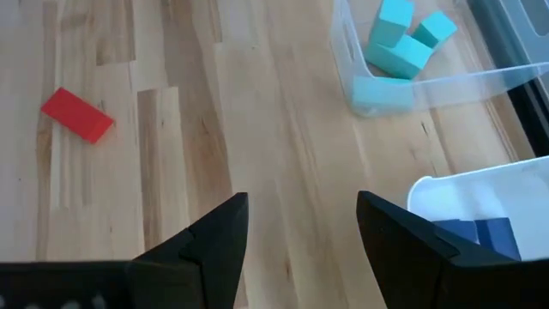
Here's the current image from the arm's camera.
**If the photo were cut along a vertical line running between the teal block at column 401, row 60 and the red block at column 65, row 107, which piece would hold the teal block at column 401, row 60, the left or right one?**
right

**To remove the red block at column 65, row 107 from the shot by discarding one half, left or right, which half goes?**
left

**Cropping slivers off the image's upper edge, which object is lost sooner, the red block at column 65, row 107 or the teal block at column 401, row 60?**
the teal block

